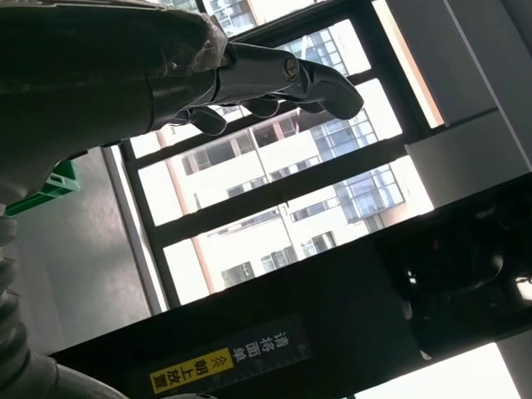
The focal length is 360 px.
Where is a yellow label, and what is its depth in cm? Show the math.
Pixel: (203, 366)
Edge pixels: (152, 384), (231, 357)
Apparent span = √((231 - 152)² + (384 - 357)²) = 83 px
Real span ≈ 8.2 cm
Depth = focal length · real span / apparent span = 360 · 8.2 / 83 = 35.6 cm
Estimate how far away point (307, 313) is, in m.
0.35
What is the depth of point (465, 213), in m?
0.35
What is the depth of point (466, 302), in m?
0.33
